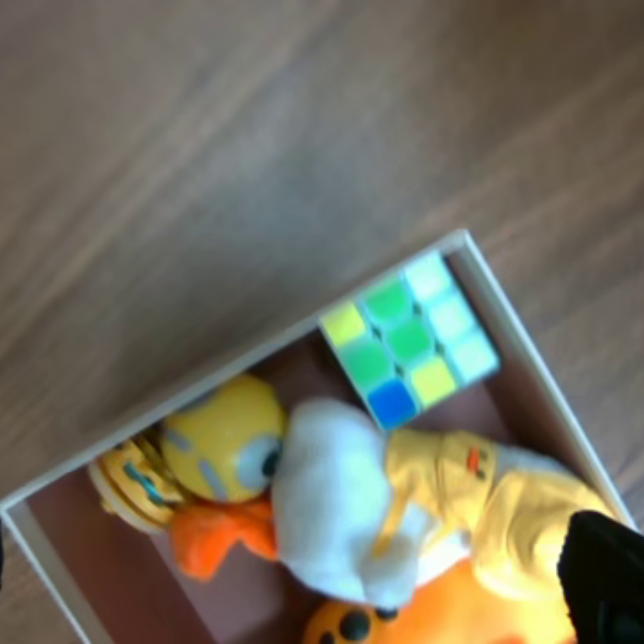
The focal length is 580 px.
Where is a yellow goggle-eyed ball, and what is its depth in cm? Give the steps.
Pixel: (220, 440)
Edges: (175, 477), (283, 414)
Size in the image = sqrt((283 - 175)^2 + (477 - 414)^2) = 125 px
Real size ≈ 5.2 cm
Distance from the camera = focal length * real size / size in the image = 580 * 5.2 / 125 = 24.1 cm
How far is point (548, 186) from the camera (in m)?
0.286
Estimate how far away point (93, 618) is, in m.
0.213
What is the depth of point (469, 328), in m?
0.231
